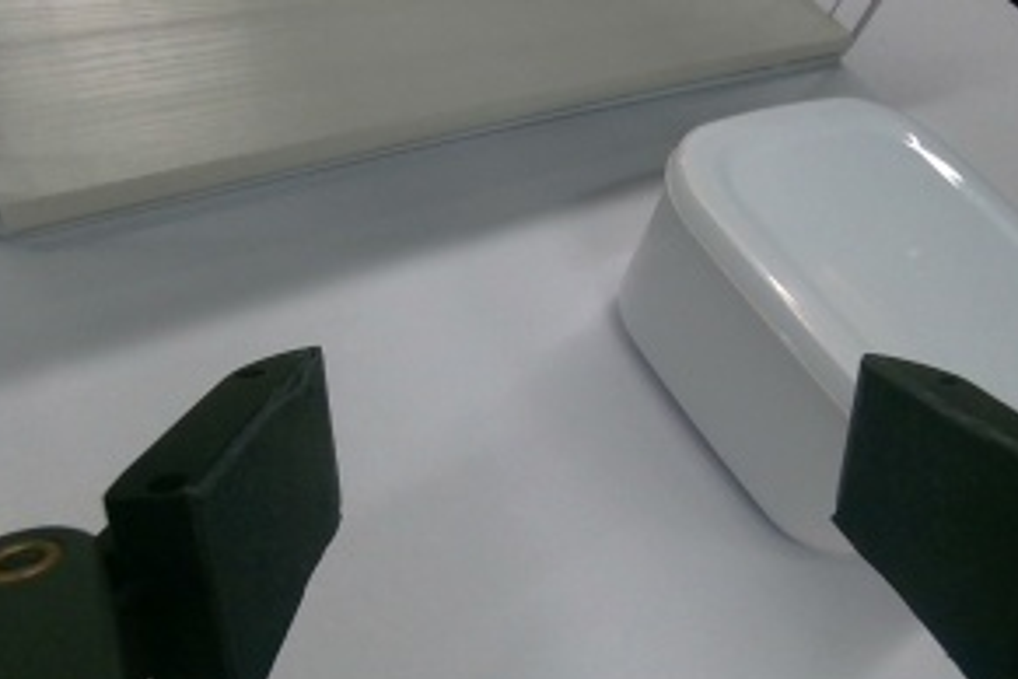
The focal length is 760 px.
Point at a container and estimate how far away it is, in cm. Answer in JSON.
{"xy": [834, 250], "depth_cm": 20.2}
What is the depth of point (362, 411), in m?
0.208
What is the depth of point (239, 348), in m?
0.208
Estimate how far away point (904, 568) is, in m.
0.096
